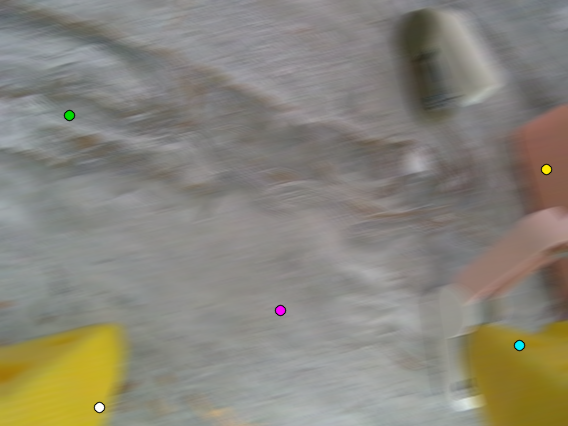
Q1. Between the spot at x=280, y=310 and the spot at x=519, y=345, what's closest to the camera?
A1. The spot at x=519, y=345.

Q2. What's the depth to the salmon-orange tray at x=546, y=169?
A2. About 24.1 centimetres.

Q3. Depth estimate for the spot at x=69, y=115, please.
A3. About 13.0 centimetres.

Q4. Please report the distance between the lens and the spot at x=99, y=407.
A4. About 8.4 centimetres.

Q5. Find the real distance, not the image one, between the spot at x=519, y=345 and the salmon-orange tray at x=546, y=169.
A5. About 21.9 centimetres.

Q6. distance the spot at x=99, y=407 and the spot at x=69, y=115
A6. About 10.2 centimetres.

